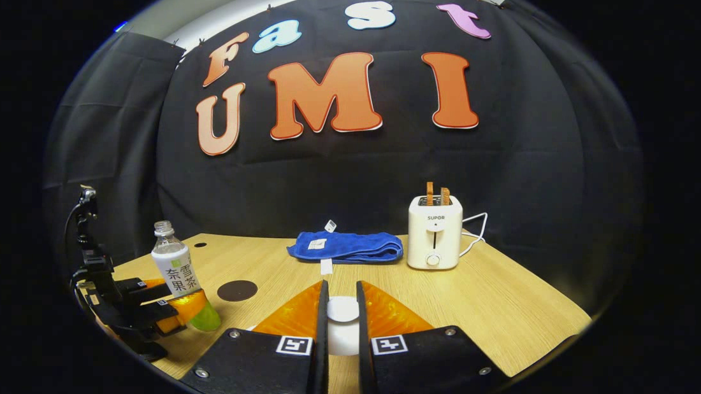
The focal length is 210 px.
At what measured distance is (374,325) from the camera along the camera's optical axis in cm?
8.8

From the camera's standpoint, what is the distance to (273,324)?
0.084 meters

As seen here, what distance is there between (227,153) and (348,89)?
0.500 m

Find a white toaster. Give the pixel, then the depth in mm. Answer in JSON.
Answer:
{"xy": [434, 232], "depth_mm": 373}

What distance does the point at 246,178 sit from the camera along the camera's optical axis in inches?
25.66

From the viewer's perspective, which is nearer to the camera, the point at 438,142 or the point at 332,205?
the point at 438,142

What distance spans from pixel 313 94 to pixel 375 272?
0.594m

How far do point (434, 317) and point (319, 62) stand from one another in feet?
2.637

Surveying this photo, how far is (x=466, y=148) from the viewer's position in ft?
1.666

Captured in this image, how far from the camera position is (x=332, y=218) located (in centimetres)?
64.4

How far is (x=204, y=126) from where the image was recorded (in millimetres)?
635

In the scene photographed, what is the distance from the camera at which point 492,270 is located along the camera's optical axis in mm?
330

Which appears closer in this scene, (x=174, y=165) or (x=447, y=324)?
(x=447, y=324)

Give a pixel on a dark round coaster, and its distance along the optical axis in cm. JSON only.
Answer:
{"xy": [236, 290], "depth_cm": 34.3}

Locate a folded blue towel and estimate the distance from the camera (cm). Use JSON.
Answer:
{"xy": [347, 246], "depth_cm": 52.1}

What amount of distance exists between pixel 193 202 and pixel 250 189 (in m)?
0.341

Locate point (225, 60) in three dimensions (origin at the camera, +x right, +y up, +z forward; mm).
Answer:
(-557, 709, 585)

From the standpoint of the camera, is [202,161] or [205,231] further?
[205,231]

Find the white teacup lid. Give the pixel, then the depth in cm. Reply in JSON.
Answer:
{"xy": [343, 310], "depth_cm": 11.2}

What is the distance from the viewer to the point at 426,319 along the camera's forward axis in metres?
0.242

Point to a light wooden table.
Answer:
(503,315)

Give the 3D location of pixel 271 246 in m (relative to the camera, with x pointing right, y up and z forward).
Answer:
(-0.258, -0.187, 0.615)
